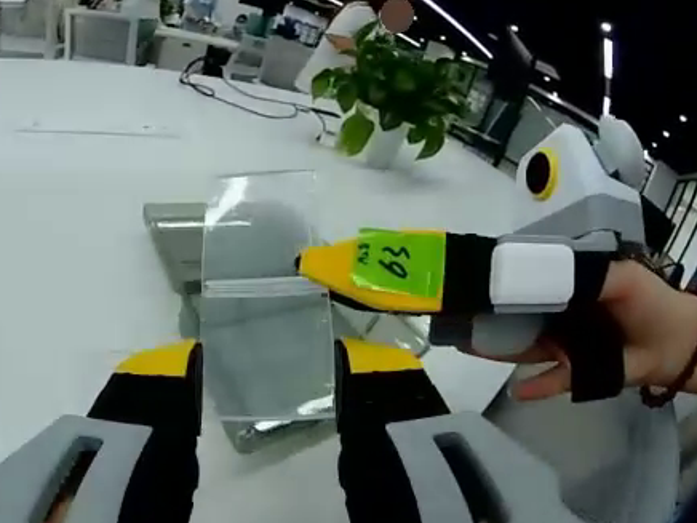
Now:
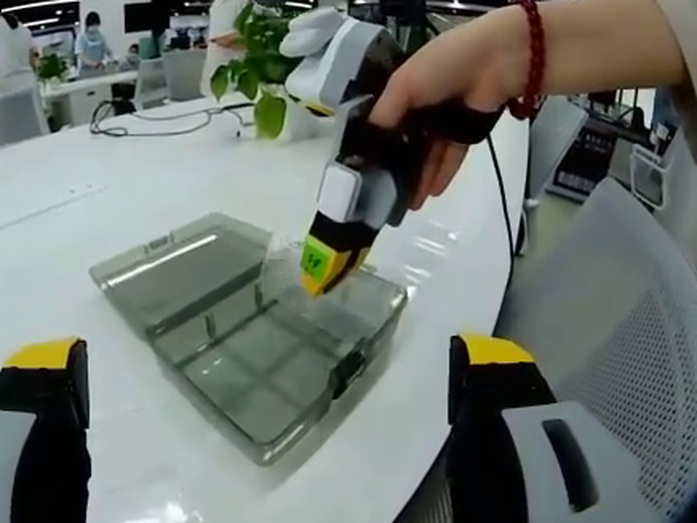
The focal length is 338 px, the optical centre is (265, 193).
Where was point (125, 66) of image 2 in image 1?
[229, 33]
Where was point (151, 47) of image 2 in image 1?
[258, 25]
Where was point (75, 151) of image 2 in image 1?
[160, 92]
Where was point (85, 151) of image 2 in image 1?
[169, 95]
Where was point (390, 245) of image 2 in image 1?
hidden
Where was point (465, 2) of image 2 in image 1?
[563, 98]
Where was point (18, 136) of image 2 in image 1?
[102, 56]
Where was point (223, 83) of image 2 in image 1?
[323, 86]
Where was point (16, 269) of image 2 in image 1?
[67, 176]
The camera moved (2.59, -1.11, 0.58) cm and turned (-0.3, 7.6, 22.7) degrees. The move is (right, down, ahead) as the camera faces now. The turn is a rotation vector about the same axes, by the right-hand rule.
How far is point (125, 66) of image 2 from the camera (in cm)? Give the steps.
In image 1: (229, 33)
Lens distortion: too large to triangulate
Estimated depth: about 318.1 cm
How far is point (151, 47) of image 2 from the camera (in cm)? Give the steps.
In image 1: (258, 25)
Lens distortion: too large to triangulate
Estimated depth: about 334.3 cm
